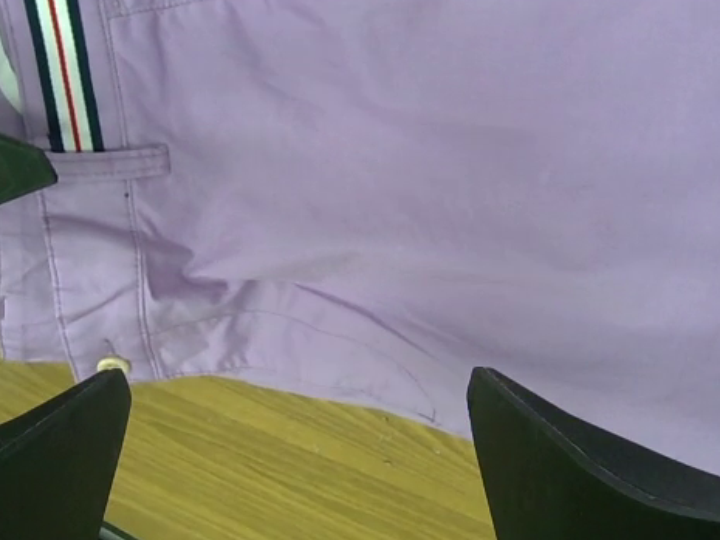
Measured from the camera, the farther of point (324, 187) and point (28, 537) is point (324, 187).
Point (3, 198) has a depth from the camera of 193 mm.
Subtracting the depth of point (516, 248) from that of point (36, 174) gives -48 mm.
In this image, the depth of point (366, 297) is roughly 271 mm.
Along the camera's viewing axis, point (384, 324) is 274 mm out.
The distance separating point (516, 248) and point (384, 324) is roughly 68 mm.
